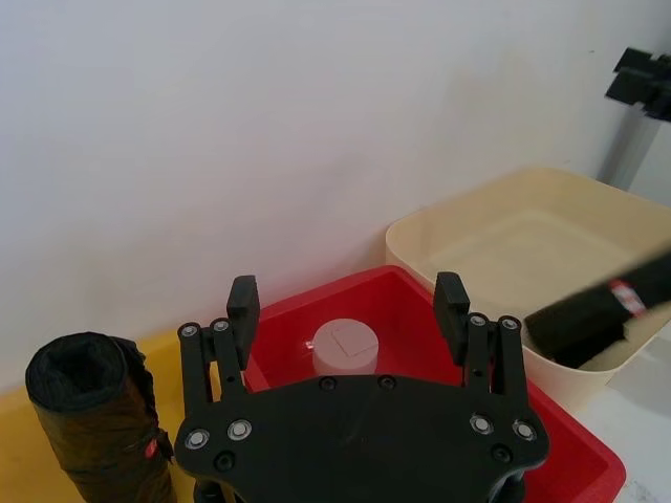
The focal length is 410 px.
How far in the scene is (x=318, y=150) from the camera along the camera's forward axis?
35.5cm

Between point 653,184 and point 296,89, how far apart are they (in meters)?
0.859

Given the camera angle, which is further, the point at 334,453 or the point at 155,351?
the point at 155,351

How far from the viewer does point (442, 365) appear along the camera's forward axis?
1.256ft

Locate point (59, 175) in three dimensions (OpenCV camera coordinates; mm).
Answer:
(-157, -44, 233)

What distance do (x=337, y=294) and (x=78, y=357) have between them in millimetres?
228

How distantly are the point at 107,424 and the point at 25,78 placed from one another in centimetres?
17.6

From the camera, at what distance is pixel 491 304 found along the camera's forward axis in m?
0.502

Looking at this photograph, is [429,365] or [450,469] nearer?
[450,469]

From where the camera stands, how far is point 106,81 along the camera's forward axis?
9.02 inches

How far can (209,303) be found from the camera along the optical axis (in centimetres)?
34.9

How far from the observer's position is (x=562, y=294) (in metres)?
0.519

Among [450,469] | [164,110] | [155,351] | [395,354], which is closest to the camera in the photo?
[450,469]

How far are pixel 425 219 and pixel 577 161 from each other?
40.7 cm

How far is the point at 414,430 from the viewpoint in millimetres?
101

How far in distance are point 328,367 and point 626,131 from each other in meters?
0.841

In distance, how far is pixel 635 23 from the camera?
1.997 ft

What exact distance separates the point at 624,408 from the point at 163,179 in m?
0.455

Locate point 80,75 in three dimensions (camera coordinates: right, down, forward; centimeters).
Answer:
(-13.7, -9.5, 22.0)

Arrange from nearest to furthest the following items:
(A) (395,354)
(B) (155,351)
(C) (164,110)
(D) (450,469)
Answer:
(D) (450,469) → (C) (164,110) → (B) (155,351) → (A) (395,354)

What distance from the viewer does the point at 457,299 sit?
0.524ft

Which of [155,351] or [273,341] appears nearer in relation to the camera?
[155,351]

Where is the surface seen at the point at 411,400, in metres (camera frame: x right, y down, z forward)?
(0.020, 0.039, 0.109)
